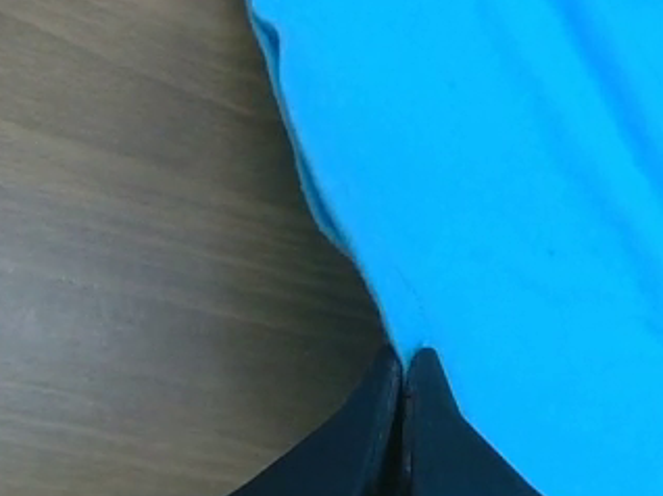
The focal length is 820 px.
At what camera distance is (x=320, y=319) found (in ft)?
0.874

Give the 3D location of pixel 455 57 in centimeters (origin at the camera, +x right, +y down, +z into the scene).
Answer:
(4.6, -7.0, 29.8)

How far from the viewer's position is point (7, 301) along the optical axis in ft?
0.791

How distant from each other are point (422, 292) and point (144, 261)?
89mm

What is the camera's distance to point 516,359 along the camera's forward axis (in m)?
0.281

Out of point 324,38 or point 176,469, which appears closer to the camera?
point 176,469

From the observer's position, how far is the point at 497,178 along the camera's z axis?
0.294 m

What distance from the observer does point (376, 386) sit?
0.401 ft

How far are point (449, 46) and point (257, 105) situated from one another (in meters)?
0.076

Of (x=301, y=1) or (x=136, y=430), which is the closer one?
(x=136, y=430)

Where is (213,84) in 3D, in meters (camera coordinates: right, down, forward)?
(-0.037, -0.053, 0.273)

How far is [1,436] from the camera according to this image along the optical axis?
0.233 metres

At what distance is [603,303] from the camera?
0.297m

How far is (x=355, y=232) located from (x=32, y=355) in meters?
0.098

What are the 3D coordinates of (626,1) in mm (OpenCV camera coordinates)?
(124, -104, 331)

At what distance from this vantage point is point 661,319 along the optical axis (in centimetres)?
30.2

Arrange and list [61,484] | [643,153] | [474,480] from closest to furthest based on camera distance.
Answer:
[474,480], [61,484], [643,153]

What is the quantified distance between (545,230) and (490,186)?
0.087 feet

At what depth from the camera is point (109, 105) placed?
0.261 m

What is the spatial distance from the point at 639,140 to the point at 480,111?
0.235 ft

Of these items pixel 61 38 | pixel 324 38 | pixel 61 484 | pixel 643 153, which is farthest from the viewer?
pixel 643 153

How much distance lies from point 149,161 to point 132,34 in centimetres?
4.2

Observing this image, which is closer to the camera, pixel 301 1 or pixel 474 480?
pixel 474 480
